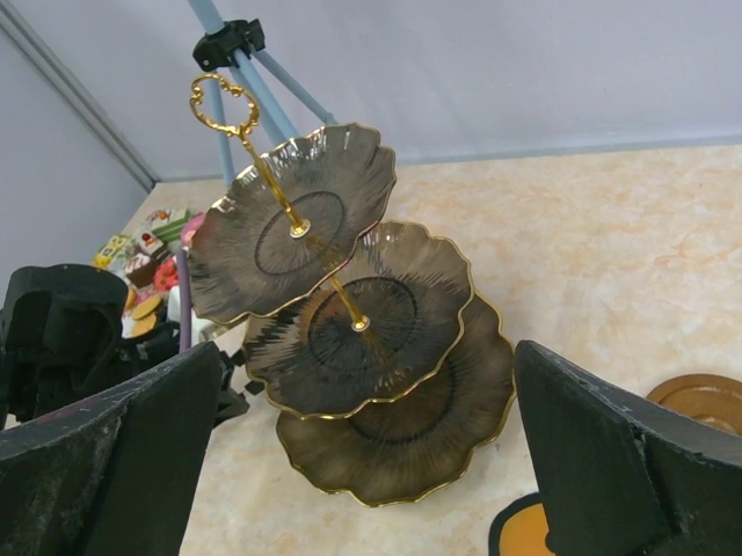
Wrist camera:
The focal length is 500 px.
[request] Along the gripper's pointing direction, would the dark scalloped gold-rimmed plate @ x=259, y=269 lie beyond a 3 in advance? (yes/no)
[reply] yes
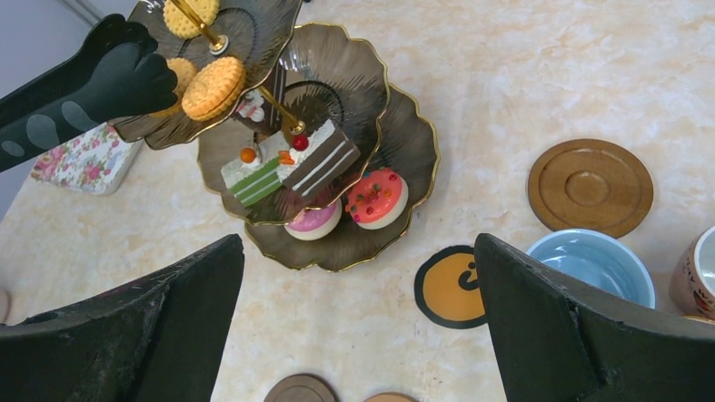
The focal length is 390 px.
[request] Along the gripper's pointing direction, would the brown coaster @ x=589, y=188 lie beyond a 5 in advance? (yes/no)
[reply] yes
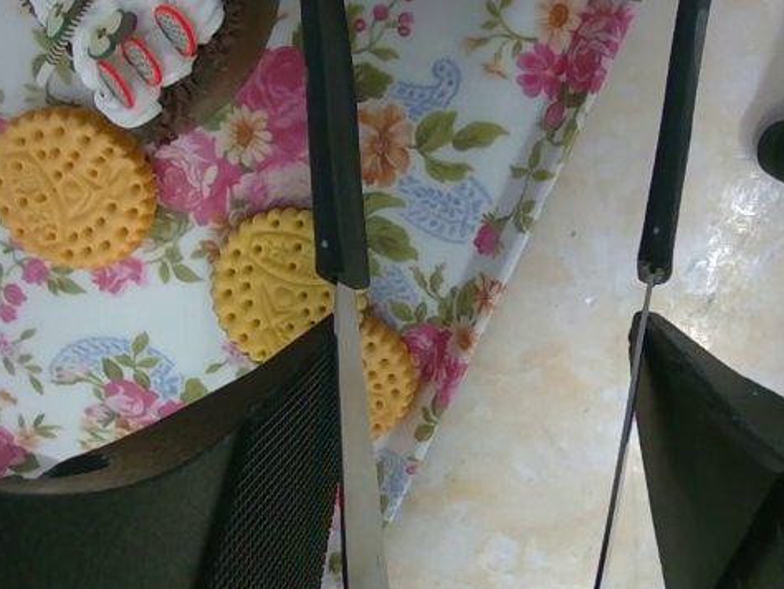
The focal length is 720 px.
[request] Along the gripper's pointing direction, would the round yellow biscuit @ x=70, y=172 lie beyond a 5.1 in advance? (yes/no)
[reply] no
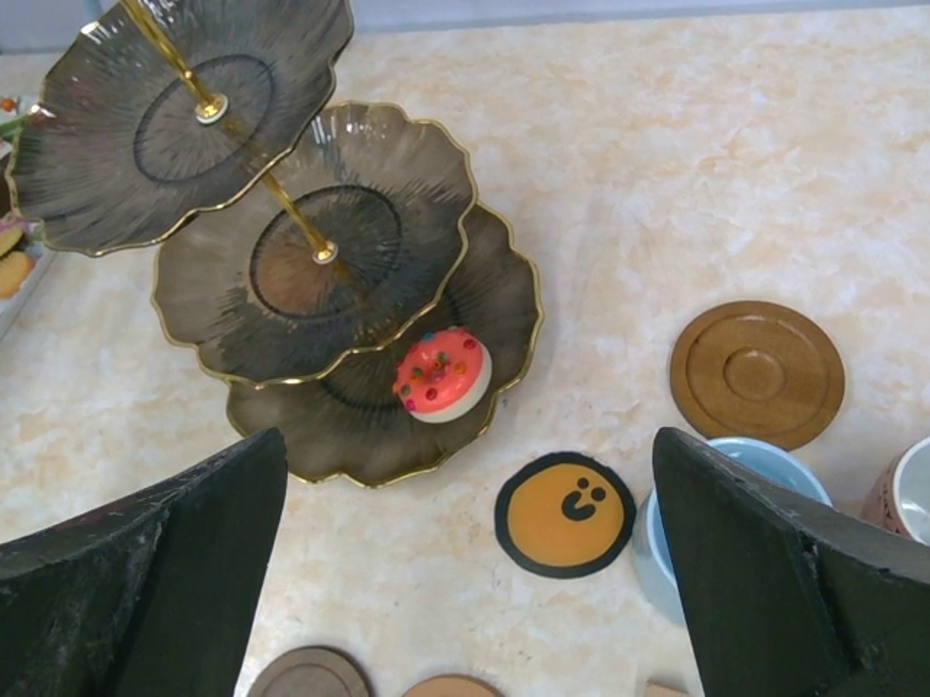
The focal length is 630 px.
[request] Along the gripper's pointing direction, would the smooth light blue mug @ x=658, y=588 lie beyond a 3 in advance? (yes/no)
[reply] no
